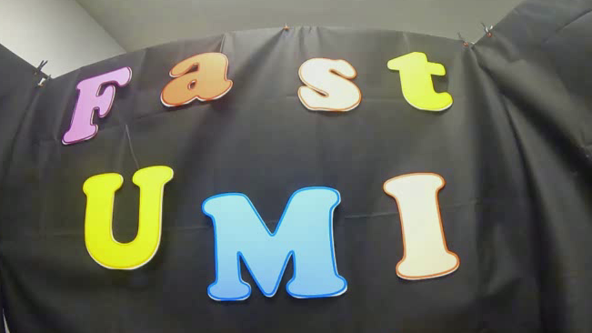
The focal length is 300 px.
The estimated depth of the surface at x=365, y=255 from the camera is 65 cm.
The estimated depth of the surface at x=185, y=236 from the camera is 68 cm.
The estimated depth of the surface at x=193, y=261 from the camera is 66 cm.
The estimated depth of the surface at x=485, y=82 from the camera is 86 cm.
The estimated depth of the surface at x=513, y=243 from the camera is 63 cm.
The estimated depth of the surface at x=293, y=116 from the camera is 81 cm.
